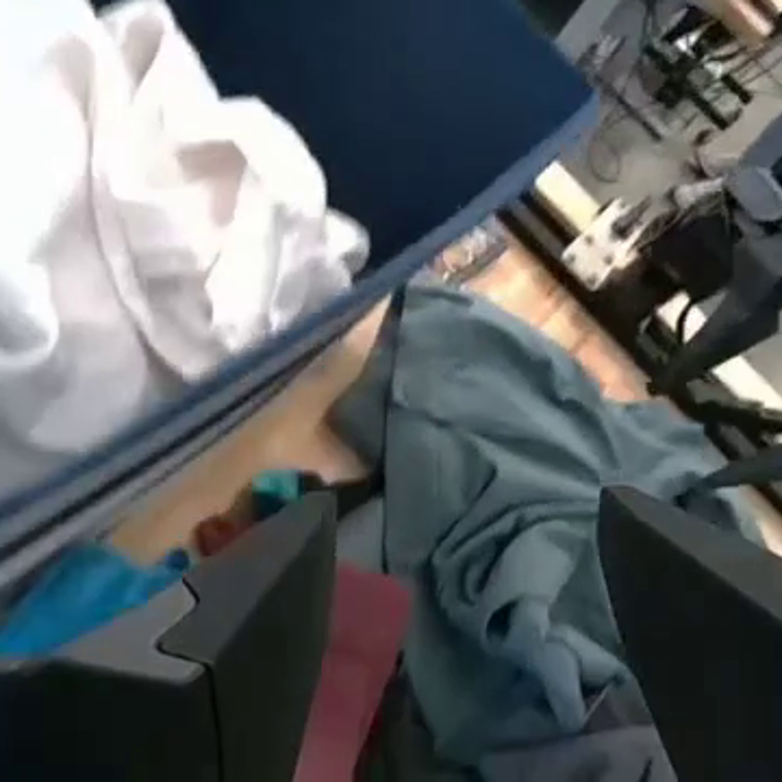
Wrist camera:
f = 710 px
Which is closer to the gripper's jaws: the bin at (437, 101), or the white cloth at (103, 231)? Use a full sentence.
Considering the bin at (437, 101) and the white cloth at (103, 231), the one nearest the gripper tips turns out to be the white cloth.

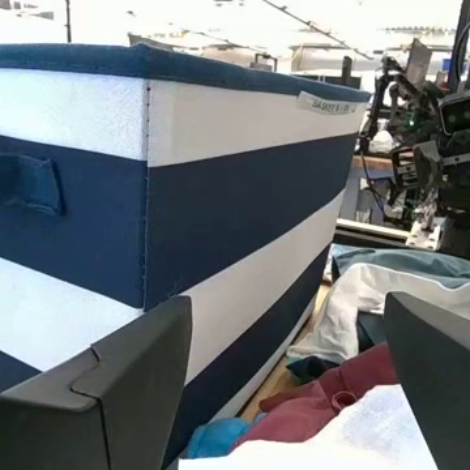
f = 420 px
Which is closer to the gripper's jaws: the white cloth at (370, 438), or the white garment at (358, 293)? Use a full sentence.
Considering the white cloth at (370, 438) and the white garment at (358, 293), the one nearest the gripper tips turns out to be the white cloth.

